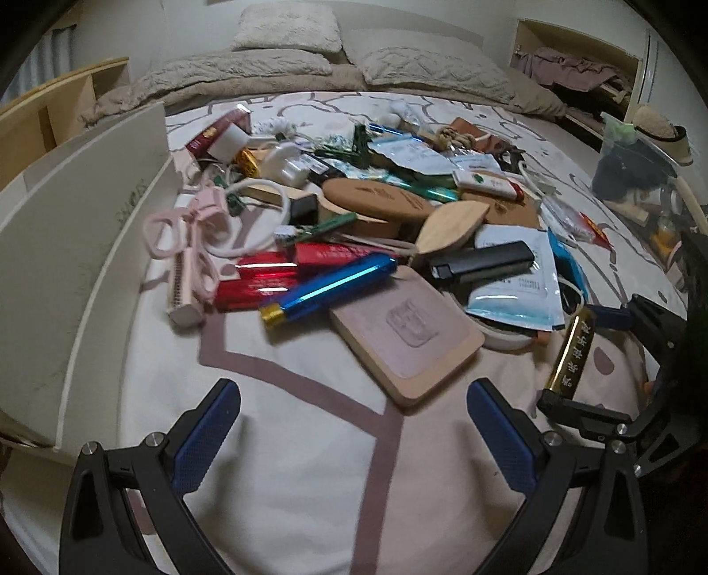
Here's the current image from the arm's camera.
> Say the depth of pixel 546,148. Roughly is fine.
around 0.50 metres
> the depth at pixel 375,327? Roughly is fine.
around 0.14 metres
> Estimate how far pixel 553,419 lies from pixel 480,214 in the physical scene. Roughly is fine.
around 0.16 metres
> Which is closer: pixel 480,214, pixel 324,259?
pixel 324,259
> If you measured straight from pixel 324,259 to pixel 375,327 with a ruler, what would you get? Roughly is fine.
around 0.05 metres
